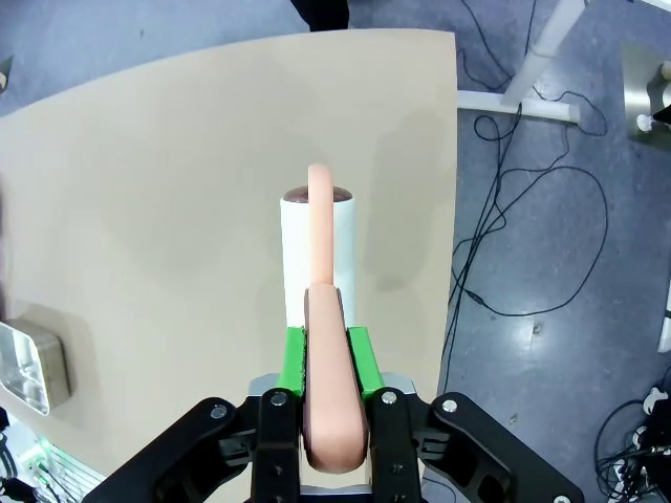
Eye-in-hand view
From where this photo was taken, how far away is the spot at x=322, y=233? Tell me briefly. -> Close to 19.3 centimeters.
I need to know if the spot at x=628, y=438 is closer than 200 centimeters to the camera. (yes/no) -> Yes.
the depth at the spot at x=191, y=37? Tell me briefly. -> About 135.8 centimeters from the camera.
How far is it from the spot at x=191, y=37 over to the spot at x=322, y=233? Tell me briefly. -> Approximately 162.1 centimeters.
